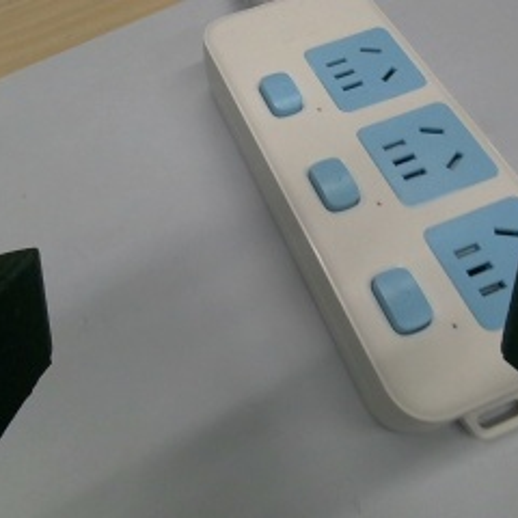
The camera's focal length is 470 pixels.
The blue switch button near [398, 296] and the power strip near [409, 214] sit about three centimetres from each other.
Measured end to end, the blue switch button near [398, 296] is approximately two centimetres.
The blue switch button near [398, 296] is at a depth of thirteen centimetres.
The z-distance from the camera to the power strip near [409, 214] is fourteen centimetres.
